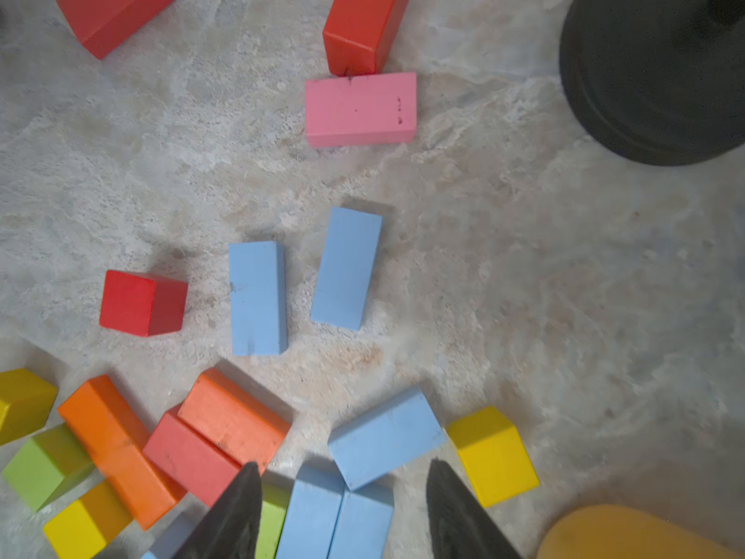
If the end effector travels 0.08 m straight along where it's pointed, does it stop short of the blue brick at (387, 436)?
no
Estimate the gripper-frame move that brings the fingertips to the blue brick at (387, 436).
right: 0.022 m, down: 0.055 m, forward: 0.061 m
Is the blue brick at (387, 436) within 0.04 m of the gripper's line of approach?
no
